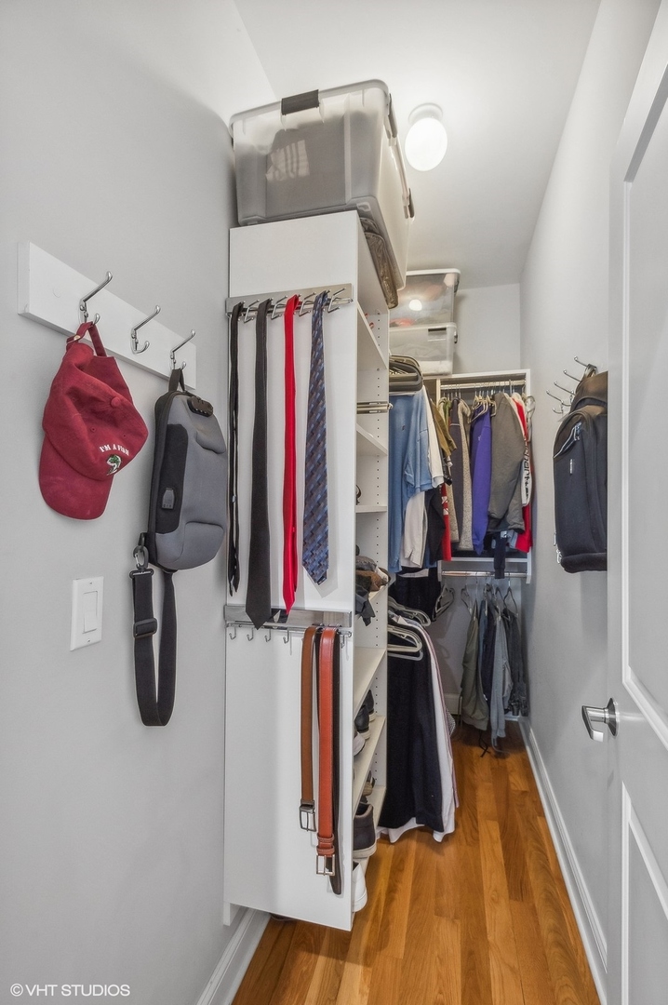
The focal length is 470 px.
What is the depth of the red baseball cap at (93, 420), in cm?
76.0
